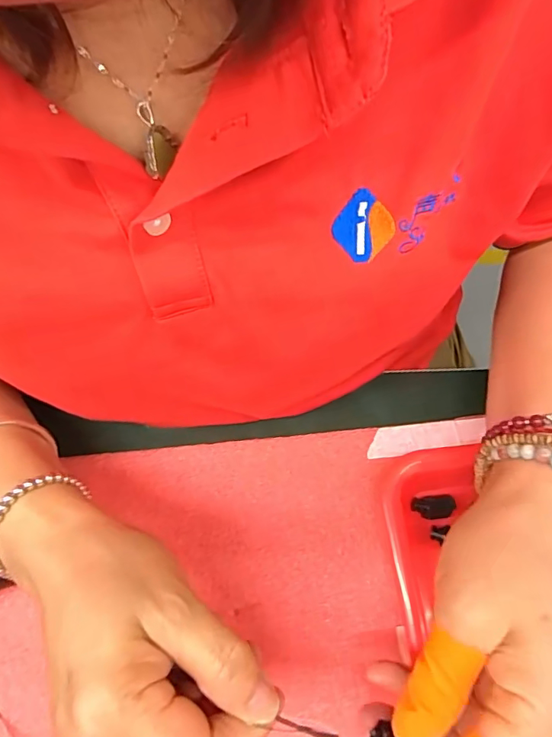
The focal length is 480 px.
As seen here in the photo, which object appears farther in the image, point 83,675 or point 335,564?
point 335,564

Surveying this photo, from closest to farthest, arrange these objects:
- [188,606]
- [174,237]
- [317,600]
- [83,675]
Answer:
[83,675] < [188,606] < [174,237] < [317,600]

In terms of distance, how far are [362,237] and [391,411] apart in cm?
14.8

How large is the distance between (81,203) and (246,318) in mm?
85

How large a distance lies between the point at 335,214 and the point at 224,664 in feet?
0.588

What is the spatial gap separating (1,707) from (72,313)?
22.0cm

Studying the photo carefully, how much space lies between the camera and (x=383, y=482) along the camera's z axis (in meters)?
0.281

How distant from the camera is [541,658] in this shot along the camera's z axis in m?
0.161

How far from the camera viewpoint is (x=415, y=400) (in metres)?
0.319

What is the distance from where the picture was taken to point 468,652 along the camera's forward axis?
17.6 cm

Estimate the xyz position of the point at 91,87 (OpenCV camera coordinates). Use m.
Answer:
(-0.064, -0.097, 0.165)

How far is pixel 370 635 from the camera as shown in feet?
0.875

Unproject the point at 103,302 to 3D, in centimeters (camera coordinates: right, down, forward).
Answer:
(-7.8, -3.0, 21.7)

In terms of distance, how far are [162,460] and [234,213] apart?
0.177 metres

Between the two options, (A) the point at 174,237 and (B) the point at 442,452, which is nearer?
(A) the point at 174,237

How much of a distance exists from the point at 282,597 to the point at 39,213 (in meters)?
0.234

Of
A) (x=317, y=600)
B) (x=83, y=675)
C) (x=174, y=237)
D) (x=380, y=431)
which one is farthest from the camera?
(x=380, y=431)

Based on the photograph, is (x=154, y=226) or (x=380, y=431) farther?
(x=380, y=431)

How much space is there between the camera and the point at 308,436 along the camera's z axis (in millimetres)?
313

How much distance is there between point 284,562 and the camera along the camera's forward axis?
0.932 ft

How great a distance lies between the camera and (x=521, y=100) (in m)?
0.184

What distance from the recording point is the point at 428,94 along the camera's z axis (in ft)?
0.538

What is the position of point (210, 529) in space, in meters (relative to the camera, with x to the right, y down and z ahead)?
(-0.040, 0.099, 0.293)
